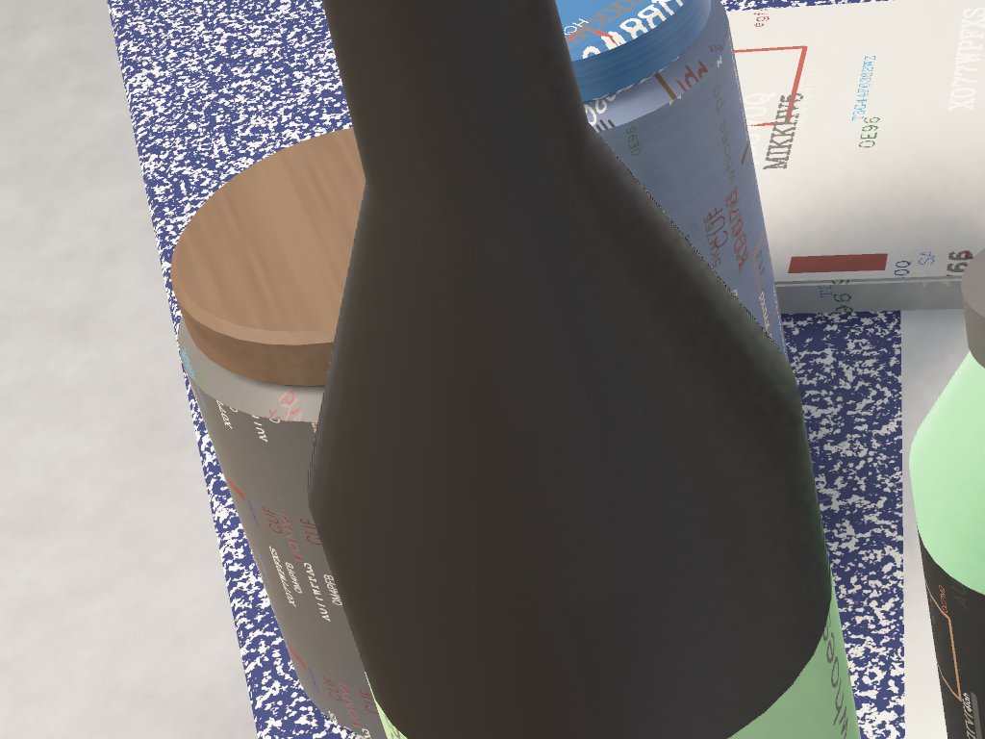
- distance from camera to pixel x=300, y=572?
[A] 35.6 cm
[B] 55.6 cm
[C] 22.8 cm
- B
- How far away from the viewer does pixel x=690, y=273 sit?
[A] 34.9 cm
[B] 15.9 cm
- A
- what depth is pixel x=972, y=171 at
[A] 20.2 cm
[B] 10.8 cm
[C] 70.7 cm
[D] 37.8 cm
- C
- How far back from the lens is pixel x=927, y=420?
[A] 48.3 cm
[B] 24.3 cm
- A
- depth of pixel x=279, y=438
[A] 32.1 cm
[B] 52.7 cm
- B
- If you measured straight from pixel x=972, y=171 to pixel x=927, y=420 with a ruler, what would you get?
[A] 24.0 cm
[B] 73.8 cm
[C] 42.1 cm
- A
